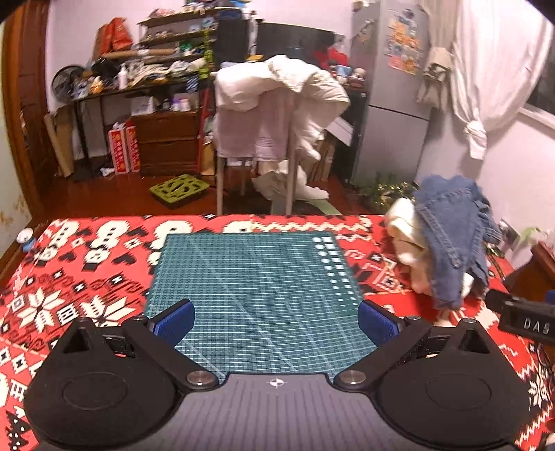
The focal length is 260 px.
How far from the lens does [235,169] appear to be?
1867mm

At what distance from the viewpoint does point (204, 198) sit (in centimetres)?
151.3

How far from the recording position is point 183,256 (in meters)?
0.389

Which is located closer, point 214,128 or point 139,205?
point 214,128

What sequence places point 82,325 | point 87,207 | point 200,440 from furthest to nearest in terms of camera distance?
1. point 87,207
2. point 82,325
3. point 200,440

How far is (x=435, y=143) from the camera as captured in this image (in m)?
1.519

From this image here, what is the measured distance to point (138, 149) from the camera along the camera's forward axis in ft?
5.465

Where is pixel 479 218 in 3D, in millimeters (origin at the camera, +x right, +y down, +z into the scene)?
(334, -39, 328)

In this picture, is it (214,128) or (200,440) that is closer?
(200,440)

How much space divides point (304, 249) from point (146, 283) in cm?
25.4

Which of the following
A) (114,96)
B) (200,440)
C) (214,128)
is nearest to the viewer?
(200,440)

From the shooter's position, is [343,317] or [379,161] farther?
[379,161]

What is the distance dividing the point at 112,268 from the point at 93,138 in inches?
90.72

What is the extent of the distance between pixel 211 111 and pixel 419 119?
1.433 metres

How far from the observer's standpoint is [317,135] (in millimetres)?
1010

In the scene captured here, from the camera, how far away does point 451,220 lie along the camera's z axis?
0.299 meters

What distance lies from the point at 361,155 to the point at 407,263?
1.432m

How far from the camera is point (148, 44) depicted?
135.9cm

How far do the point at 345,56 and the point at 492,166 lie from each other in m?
1.280

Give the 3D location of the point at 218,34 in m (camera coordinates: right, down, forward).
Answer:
(-0.361, -1.284, 1.184)

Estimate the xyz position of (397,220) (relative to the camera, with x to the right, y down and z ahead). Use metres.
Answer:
(0.203, -0.036, 0.401)

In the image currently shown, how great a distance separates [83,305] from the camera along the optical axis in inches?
11.22

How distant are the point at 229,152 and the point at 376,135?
1.049 m
